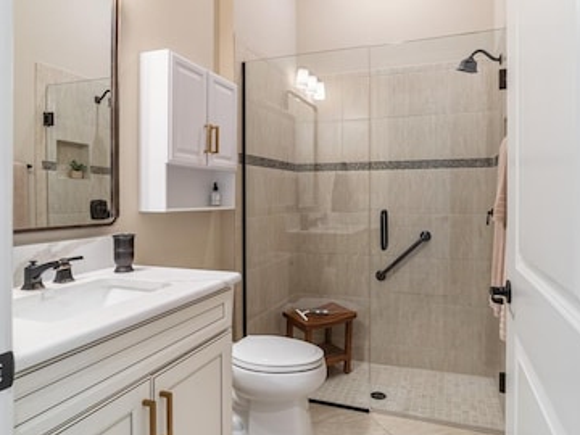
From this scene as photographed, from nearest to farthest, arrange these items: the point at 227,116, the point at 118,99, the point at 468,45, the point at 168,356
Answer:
the point at 168,356
the point at 118,99
the point at 227,116
the point at 468,45

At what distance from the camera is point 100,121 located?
1.63 meters

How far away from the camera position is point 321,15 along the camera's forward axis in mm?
3141

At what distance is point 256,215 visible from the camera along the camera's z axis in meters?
2.71

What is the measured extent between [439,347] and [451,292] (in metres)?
0.37

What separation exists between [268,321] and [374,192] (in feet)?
3.56

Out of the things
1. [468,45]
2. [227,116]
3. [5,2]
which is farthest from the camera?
[468,45]

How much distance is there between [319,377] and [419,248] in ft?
4.02

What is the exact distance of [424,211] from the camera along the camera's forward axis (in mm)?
2766

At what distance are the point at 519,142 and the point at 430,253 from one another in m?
1.93

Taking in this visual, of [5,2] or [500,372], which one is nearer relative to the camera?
[5,2]

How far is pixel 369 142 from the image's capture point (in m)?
2.88

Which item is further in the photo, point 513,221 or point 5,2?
point 513,221

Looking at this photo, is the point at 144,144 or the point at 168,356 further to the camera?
the point at 144,144

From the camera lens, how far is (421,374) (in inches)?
108

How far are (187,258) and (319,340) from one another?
4.01 feet

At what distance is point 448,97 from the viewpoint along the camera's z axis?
2.67m

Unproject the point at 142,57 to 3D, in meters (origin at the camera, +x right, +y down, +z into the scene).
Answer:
(-0.59, -0.65, 1.77)

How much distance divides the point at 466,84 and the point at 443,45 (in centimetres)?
29

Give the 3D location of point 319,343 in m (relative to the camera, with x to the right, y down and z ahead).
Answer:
(0.21, 0.83, 2.91)

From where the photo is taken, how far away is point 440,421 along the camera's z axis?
2212 mm

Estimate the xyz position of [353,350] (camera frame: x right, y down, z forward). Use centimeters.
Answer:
(44, 88, 293)

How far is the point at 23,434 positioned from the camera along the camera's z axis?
84cm
